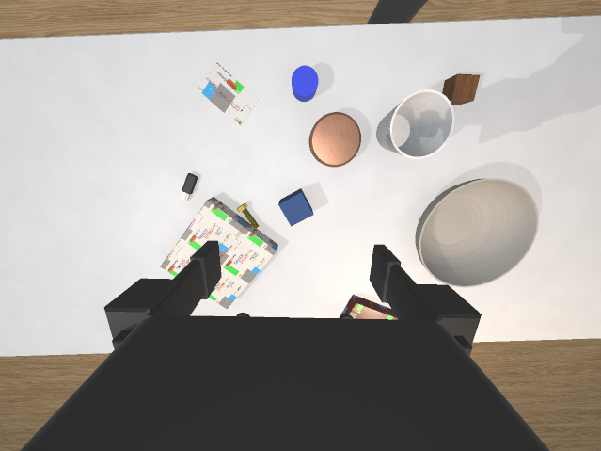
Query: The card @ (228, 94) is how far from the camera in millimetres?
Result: Approximately 377 mm
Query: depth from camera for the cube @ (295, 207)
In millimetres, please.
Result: Approximately 392 mm
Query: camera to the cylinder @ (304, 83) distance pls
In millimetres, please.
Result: Approximately 339 mm
